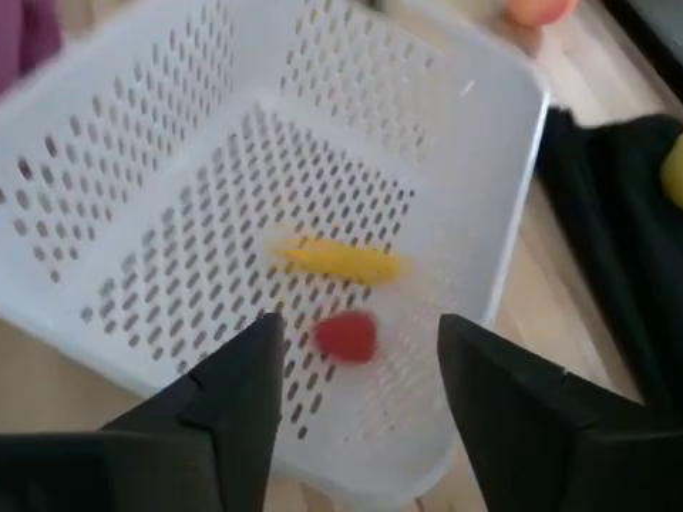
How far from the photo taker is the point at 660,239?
11.17 inches

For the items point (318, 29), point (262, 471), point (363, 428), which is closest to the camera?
point (262, 471)

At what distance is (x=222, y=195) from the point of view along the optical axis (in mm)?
222

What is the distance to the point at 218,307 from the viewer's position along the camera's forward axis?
0.195 m

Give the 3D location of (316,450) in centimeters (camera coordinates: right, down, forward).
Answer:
(-1.0, 7.4, 17.7)

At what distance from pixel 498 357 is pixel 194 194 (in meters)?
0.174

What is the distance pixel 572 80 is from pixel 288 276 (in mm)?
301

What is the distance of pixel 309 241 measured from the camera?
0.728 ft

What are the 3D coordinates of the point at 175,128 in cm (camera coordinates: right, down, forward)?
(-7.6, -5.9, 21.1)

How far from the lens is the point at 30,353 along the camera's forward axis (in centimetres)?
17.2

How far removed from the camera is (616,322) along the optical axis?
25.6 centimetres

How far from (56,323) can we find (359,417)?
0.402 ft

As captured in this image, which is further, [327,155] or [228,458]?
[327,155]

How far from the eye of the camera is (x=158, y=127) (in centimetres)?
19.7

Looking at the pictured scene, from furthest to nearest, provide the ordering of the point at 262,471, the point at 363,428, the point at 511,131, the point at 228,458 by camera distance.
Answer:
1. the point at 511,131
2. the point at 363,428
3. the point at 262,471
4. the point at 228,458

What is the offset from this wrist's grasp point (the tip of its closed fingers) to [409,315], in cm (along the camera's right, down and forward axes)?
(2.2, 0.8, 9.6)

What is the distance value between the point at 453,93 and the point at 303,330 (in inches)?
5.31

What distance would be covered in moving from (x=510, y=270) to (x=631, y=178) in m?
0.120

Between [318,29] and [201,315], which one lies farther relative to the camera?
[318,29]

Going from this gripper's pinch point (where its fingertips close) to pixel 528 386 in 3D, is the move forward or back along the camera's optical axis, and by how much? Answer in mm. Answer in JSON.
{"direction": "back", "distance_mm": 36}

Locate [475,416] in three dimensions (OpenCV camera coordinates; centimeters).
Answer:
(2.6, 3.2, 9.2)

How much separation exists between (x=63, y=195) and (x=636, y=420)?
0.564 feet

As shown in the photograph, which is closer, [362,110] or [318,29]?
[318,29]

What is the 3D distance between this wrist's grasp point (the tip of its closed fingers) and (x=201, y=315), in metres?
0.106

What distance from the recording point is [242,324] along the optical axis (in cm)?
19.4

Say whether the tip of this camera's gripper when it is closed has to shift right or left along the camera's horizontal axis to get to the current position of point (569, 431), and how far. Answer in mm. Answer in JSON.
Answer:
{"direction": "right", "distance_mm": 23}

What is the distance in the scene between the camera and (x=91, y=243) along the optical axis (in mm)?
187
